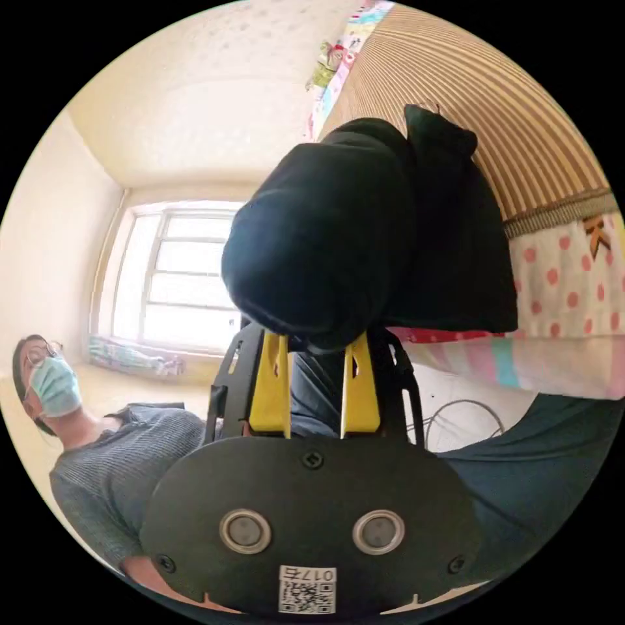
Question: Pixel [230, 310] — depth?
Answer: It's about 81.4 inches away.

